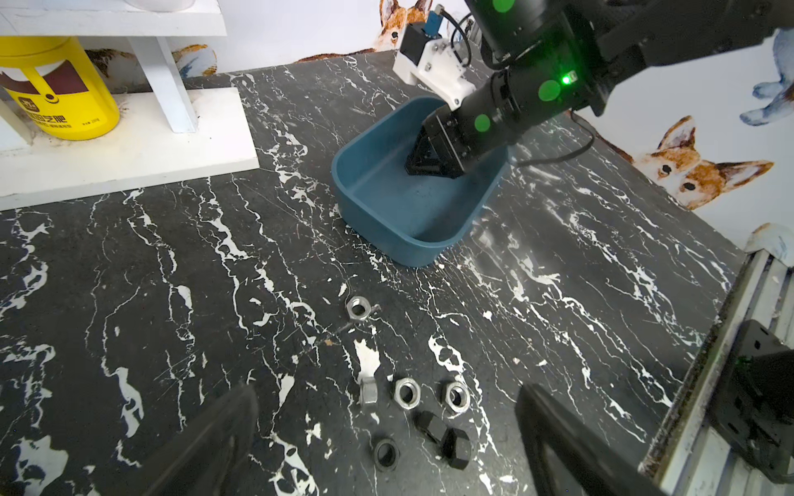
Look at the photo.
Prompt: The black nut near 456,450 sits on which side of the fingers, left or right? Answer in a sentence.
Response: Horizontally, the black nut near 456,450 is offset from the gripper to the right.

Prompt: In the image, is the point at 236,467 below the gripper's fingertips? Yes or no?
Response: Yes.

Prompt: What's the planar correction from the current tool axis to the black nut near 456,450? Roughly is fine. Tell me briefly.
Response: It's 5 centimetres right and 15 centimetres down.

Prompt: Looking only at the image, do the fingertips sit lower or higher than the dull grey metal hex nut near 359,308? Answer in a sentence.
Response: In the image, the fingertips appear lower than the dull grey metal hex nut near 359,308.

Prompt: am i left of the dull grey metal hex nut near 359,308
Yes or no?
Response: No.

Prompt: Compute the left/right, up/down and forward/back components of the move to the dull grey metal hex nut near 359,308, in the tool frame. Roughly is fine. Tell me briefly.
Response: Move 3 centimetres left, 10 centimetres down and 17 centimetres forward.

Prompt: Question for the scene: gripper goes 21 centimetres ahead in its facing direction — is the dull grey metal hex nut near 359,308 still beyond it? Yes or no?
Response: No.

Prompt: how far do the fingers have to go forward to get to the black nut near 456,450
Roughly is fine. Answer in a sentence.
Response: The axial distance from the jaws to the black nut near 456,450 is 6 centimetres.

